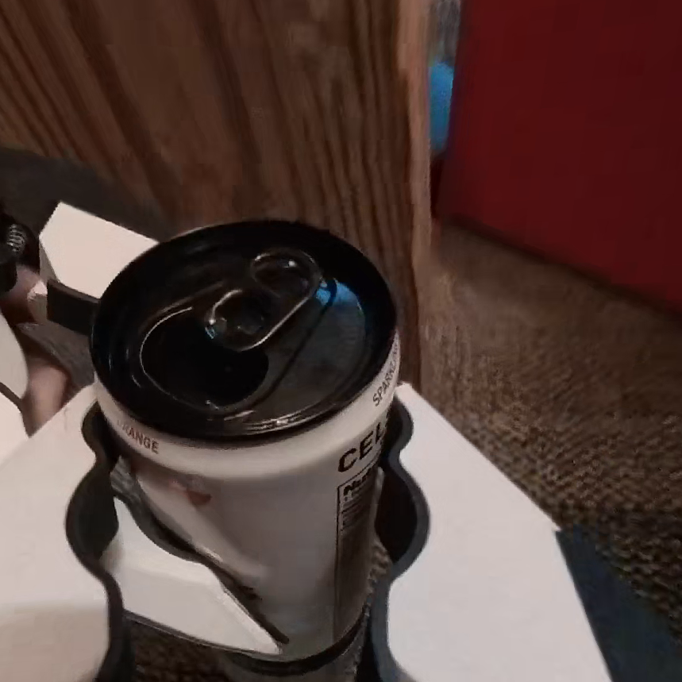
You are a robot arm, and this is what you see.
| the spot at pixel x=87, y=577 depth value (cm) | 7.4 |
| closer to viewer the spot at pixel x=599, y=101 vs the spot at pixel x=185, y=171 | spot at pixel x=185, y=171 |
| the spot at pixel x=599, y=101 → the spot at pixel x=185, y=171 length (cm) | 25.2 |
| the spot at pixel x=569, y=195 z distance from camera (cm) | 46.2 |
